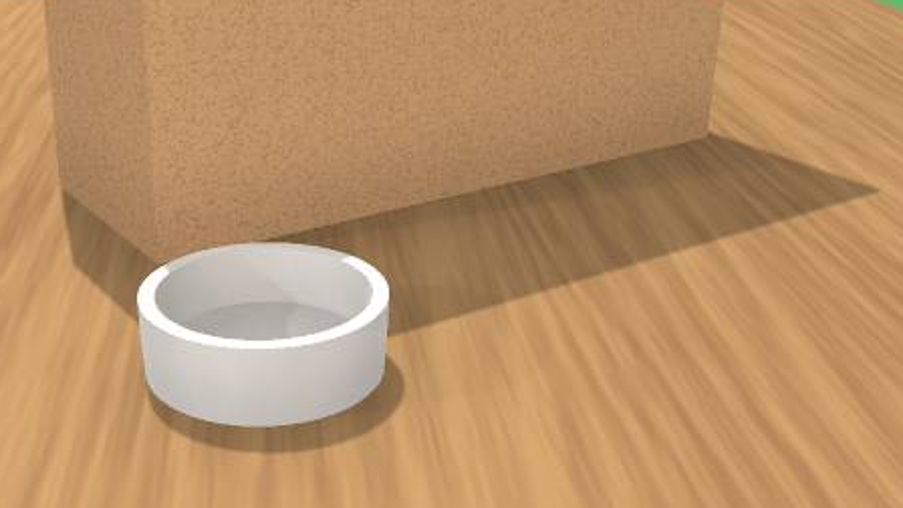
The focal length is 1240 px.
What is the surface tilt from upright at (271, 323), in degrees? 90
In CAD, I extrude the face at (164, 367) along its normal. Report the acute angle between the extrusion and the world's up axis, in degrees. 87
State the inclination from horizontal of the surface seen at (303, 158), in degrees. 90
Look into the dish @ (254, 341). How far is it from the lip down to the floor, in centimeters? 1.6
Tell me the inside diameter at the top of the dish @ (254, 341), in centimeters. 5.4
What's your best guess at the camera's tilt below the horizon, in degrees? 23
